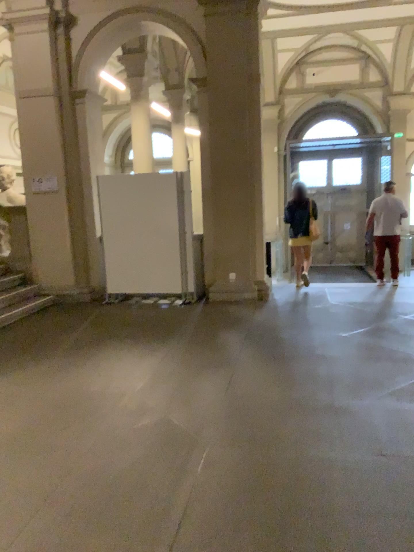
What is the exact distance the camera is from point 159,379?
3.93 metres

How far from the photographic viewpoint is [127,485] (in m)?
2.47

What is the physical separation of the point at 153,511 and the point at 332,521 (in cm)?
85

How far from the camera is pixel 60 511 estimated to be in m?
2.28

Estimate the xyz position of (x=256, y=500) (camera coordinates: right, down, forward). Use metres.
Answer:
(0.24, 1.13, 2.30)

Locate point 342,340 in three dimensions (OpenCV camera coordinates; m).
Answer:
(1.38, 0.68, 4.72)

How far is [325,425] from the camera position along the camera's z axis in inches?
119

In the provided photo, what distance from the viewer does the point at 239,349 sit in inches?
183

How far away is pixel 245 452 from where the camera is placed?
273 cm

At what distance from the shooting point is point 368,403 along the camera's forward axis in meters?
3.30

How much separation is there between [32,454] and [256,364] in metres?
2.08

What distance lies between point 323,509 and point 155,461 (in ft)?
3.23

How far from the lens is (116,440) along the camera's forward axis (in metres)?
2.95

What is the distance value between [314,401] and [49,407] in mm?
1981

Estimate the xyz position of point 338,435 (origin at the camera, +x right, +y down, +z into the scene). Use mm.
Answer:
(818, 1009, 2881)

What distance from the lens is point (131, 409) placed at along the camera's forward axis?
3.37 meters
